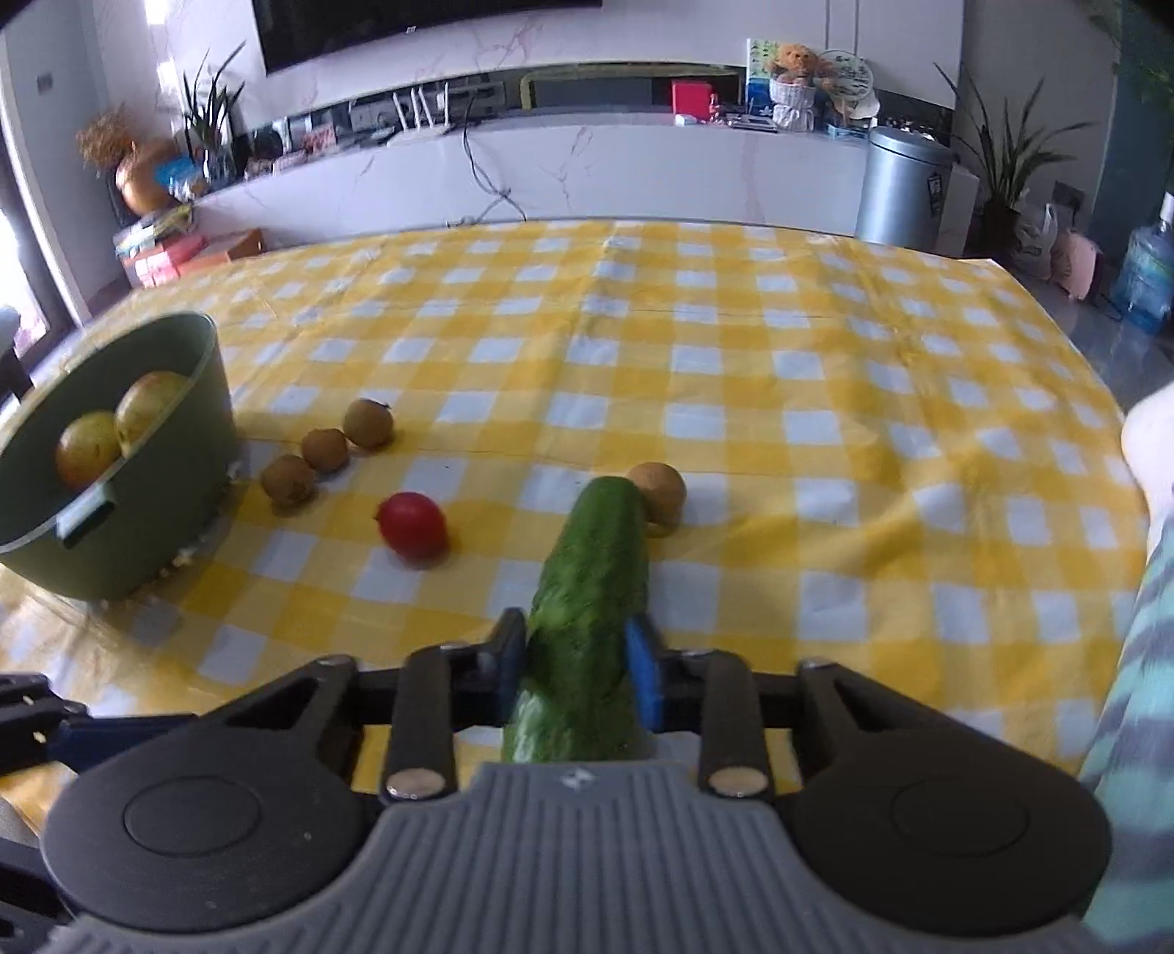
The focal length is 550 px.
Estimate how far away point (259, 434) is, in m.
0.31
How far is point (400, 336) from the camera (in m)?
0.37
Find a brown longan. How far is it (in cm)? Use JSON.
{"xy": [658, 491], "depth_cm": 22.6}
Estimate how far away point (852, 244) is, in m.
0.45
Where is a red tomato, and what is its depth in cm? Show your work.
Location: (412, 524)
Edges: (403, 492), (423, 564)
Size in pixels = sqrt((423 - 403)^2 + (564 - 492)^2) = 75 px
Actual size: about 3.3 cm
Distance = focal length * actual size / size in pixels = 550 * 3.3 / 75 = 24.2 cm
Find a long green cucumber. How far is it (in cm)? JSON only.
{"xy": [591, 608], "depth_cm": 14.4}
